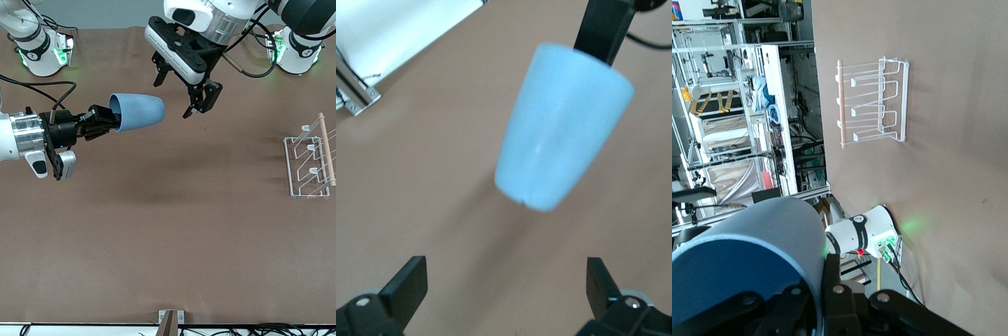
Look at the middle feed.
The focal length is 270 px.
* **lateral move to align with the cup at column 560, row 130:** 4.6 centimetres to the right
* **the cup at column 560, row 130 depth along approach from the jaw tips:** 11.1 centimetres
